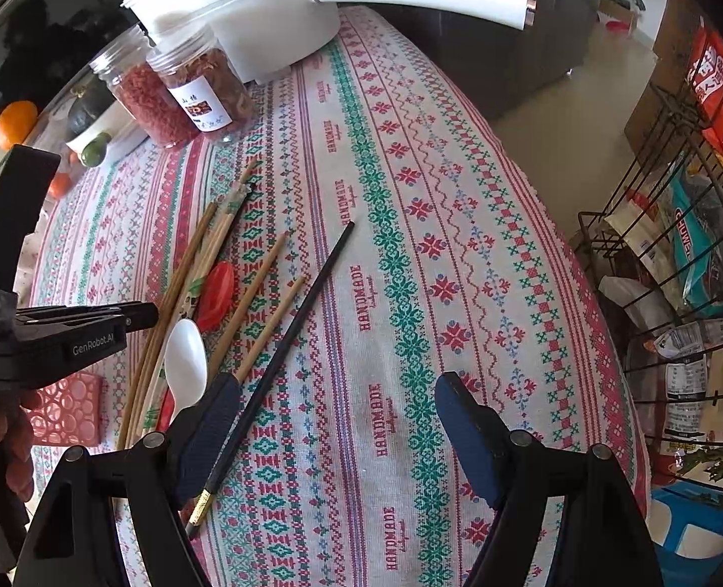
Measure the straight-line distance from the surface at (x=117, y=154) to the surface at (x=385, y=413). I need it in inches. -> About 16.0 in apart.
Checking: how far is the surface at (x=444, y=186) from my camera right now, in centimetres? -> Somewhere near 19.7 cm.
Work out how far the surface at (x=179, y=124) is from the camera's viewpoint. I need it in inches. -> Its depth is about 9.4 in.
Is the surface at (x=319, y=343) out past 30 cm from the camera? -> No
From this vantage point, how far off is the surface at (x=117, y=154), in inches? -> 10.3 in or so.
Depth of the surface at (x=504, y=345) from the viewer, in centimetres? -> Approximately 15.7 cm.
